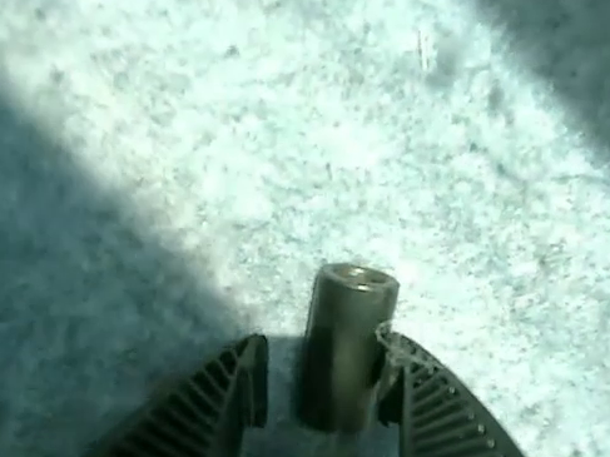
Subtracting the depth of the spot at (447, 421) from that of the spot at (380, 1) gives 2.4 cm.
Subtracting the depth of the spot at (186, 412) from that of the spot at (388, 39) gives 2.1 cm.
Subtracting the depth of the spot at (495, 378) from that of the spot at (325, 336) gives -2.3 cm.
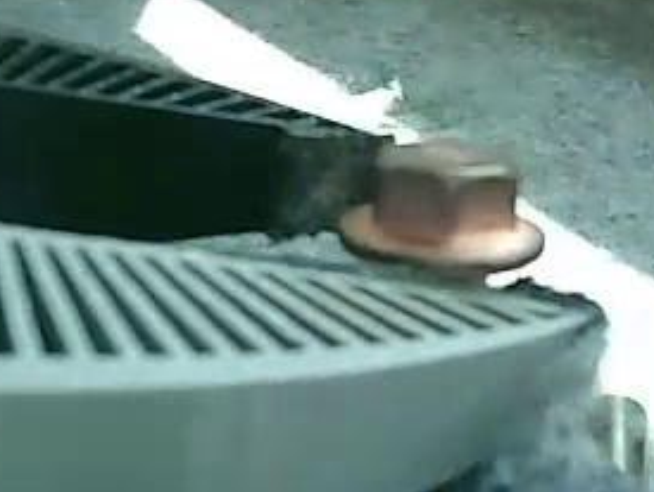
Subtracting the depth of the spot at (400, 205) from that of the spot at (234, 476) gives -5.5 cm.
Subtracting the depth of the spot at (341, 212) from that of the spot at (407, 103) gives 25.6 cm.
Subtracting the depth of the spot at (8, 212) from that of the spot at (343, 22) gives 31.0 cm.
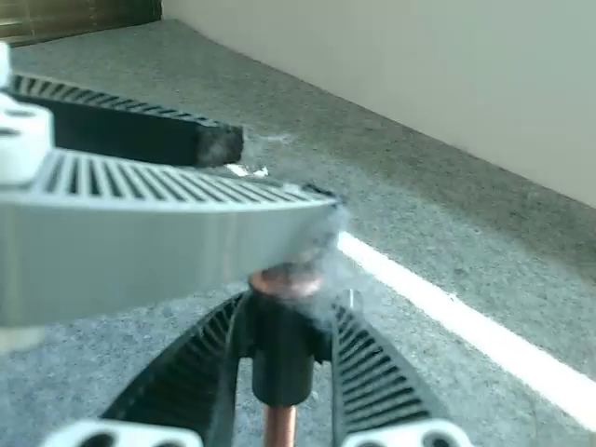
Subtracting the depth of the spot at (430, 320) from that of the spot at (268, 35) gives 28.8 cm.
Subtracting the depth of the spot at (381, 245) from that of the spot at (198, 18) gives 30.9 cm.
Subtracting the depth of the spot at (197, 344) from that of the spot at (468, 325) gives 18.8 cm.
